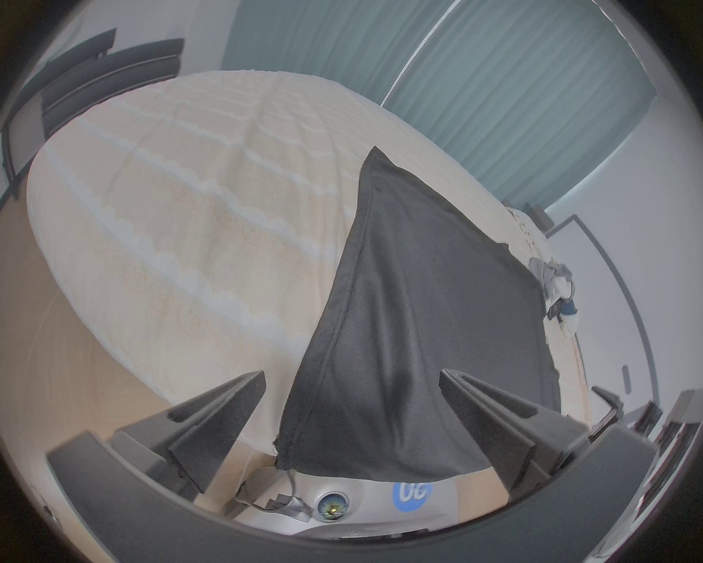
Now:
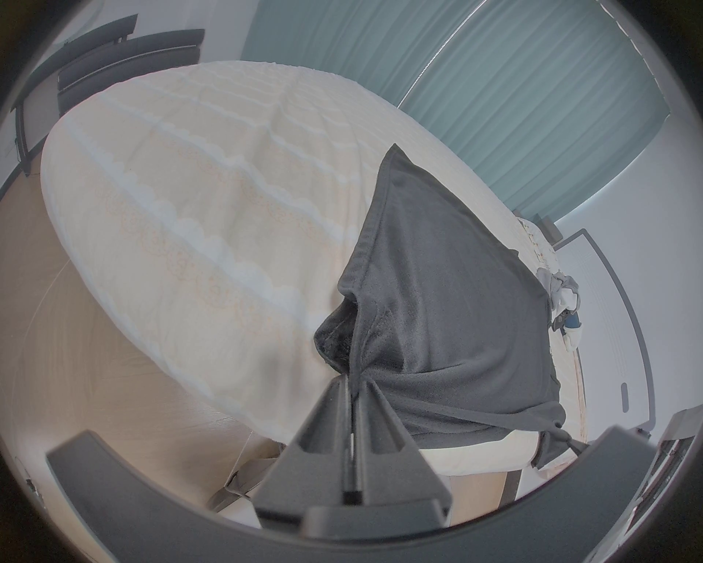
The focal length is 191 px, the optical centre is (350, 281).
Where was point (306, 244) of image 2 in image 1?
[282, 266]
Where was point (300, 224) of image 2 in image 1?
[275, 245]
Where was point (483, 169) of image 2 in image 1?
[470, 161]
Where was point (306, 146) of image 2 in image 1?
[281, 160]
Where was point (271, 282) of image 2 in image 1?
[249, 309]
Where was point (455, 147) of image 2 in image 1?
[441, 142]
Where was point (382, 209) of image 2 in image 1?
[361, 219]
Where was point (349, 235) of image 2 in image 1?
[326, 251]
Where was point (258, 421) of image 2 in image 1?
[249, 440]
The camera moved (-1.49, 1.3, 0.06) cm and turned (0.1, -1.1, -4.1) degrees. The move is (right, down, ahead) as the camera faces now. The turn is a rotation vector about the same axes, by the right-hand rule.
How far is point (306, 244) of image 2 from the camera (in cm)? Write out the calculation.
Match in image 1: (282, 266)
Lens distortion: small
Without the rotation = (282, 266) rotated by (-0.1, 1.1, 4.1) degrees = (287, 262)
Disparity in x = 287 - 306 = -19 px
Pixels from centre = 287 - 350 = -63 px
Depth = (focal length * move right - pixels from centre * move ahead) / disparity = (191 * (-1.49) - (-63) * 0.06) / (-19) = (-284.59 - (-3.78)) / (-19) = -280.81 / (-19) = 14.8 cm
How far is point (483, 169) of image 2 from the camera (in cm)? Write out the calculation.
Match in image 1: (470, 161)
Lens distortion: too large to triangulate
Estimated depth: about 121.1 cm
